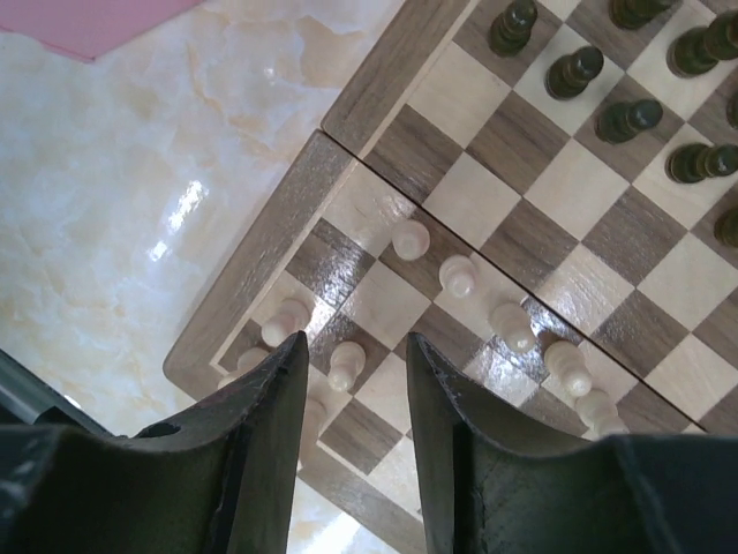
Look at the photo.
How far is pixel (702, 420) from me, looking through this camera? Answer: 7.7 inches
How far is pixel (60, 326) from me, looking through this camera? Answer: 10.1 inches
How far is pixel (317, 414) from me, looking through this camera? Answer: 8.5 inches
How far is pixel (714, 266) from me, looking through this camera? Answer: 7.2 inches
How far is pixel (482, 407) from me, looking through this camera? Answer: 3.4 inches
How far is pixel (468, 204) from me, looking through this camera? Answer: 7.4 inches
Is pixel (423, 72) out past 3.4 inches from the camera? Answer: Yes
